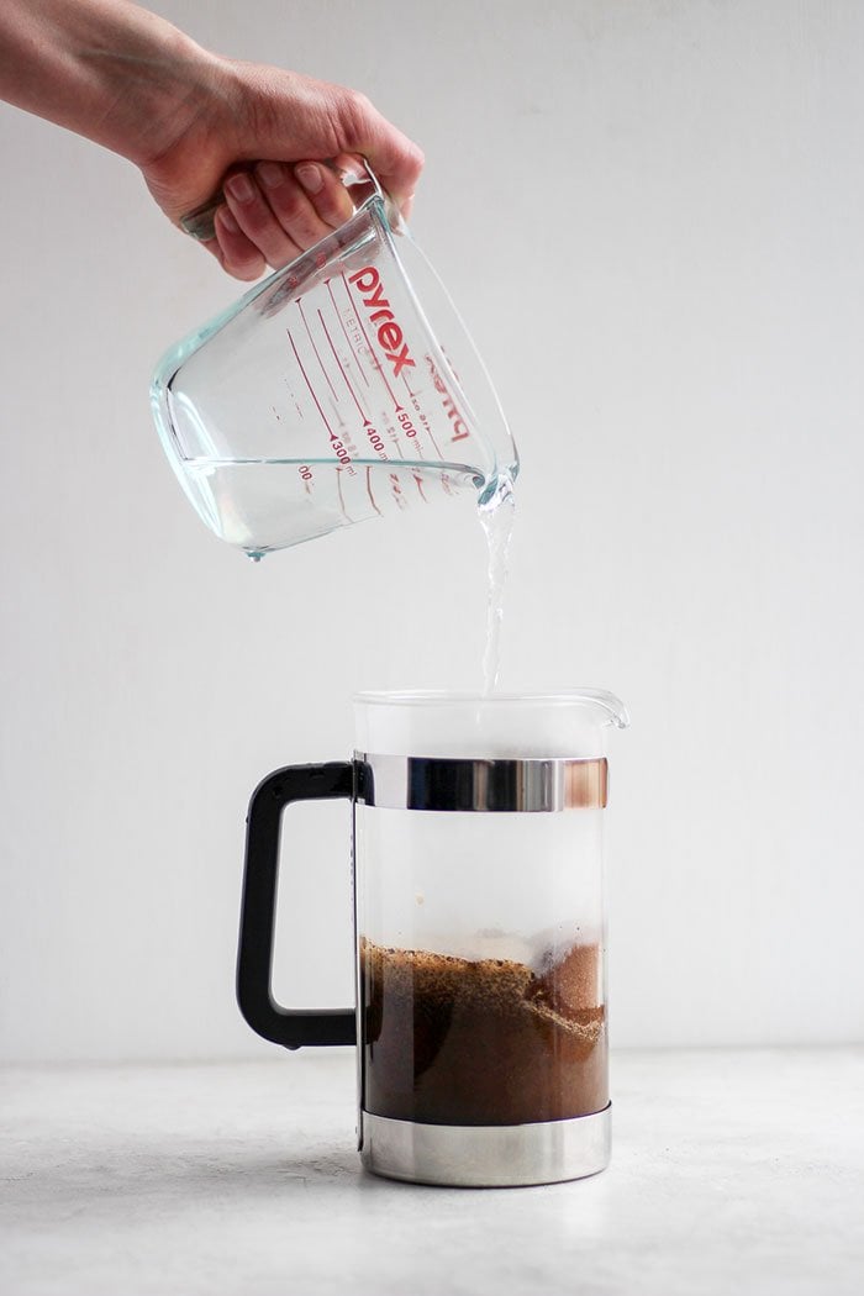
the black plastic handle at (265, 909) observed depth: 92.1 cm
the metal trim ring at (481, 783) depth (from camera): 87.5 cm
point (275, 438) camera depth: 88.3 cm
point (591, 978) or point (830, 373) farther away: point (830, 373)
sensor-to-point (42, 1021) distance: 109.3 cm
